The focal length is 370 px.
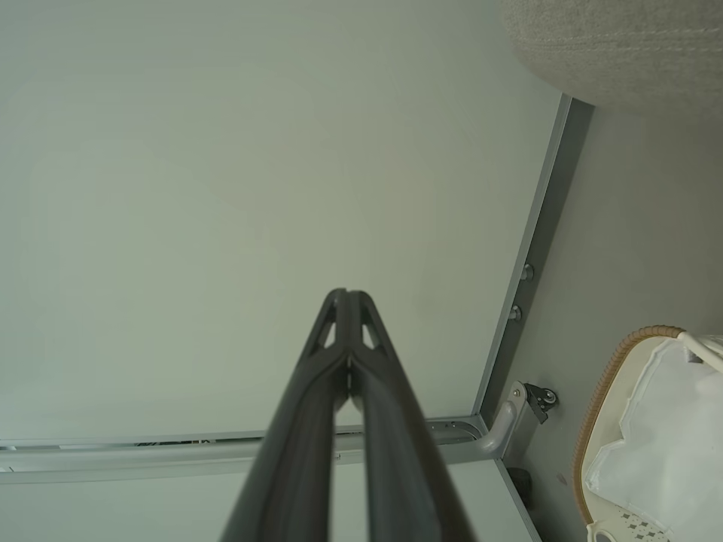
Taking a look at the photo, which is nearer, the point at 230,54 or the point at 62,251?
the point at 230,54

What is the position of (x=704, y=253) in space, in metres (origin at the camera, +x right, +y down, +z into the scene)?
(0.423, -0.022, 0.468)

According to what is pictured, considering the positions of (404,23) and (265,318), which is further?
(265,318)

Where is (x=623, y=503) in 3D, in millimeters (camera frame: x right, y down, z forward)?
(327, 290, 468)

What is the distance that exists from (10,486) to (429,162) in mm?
1062

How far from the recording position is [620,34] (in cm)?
19.8

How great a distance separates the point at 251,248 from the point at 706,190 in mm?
651

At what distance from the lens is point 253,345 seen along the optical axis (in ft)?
2.467

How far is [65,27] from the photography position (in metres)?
0.452

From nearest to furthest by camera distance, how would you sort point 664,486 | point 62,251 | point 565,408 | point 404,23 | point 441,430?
point 664,486 < point 404,23 < point 62,251 < point 565,408 < point 441,430

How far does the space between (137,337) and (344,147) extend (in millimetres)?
542

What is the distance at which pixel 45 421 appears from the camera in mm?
764

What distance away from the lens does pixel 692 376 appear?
411 millimetres

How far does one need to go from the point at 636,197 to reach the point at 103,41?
2.609ft

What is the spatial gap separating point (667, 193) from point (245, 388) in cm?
81.8

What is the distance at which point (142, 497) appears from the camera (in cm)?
71.4

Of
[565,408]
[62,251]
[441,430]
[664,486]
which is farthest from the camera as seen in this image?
[441,430]

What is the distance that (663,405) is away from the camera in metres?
0.436

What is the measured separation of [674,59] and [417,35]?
43.7 centimetres

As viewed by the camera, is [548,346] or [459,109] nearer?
[459,109]

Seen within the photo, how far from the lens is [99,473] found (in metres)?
0.745

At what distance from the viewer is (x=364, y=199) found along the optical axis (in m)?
0.642

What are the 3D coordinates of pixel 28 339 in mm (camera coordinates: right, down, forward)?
(-647, 135, 660)
